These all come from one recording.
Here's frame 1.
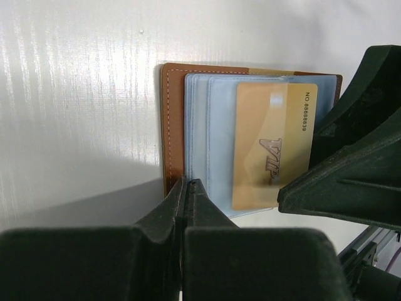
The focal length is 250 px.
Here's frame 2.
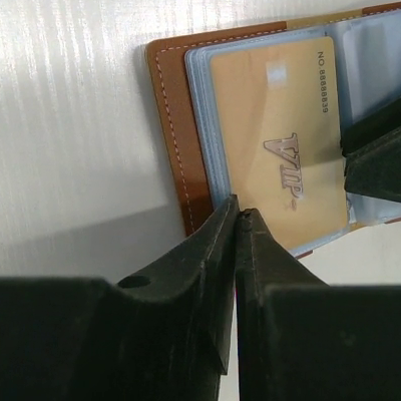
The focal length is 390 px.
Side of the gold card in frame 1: right.
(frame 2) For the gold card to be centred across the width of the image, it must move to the left.
